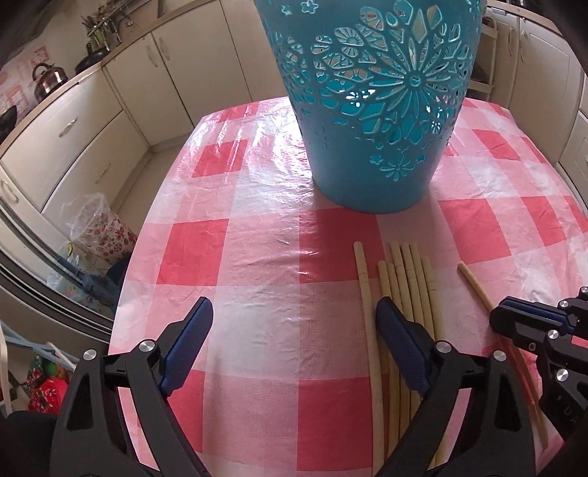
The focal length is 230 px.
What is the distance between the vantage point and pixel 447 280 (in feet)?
0.380

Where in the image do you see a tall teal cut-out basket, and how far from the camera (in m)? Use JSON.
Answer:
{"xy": [379, 110], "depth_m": 0.084}

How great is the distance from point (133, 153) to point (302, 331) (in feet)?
4.701

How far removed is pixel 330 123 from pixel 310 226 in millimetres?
72

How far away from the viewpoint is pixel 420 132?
90mm

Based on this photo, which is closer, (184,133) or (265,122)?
(265,122)

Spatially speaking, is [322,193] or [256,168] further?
[256,168]

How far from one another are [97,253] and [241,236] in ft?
2.788

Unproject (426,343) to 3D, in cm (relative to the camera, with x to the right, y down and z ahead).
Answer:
(5.2, 4.0, 6.9)

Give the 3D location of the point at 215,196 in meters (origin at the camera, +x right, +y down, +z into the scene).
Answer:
(-0.067, -0.037, 0.189)

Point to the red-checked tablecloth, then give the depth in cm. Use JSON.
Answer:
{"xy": [257, 257], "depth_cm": 14.9}

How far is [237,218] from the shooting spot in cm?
17.0

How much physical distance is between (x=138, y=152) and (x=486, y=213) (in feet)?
5.028

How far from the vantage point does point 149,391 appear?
0.045m

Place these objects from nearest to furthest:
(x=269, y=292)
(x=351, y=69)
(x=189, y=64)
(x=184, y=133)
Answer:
(x=351, y=69), (x=269, y=292), (x=189, y=64), (x=184, y=133)

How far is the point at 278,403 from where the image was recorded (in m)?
0.096

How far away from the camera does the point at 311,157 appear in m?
0.151

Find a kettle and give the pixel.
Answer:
(50, 79)

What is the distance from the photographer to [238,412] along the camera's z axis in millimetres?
94

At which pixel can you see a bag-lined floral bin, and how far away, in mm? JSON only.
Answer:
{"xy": [99, 228], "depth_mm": 589}

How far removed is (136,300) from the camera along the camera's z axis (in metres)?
0.141
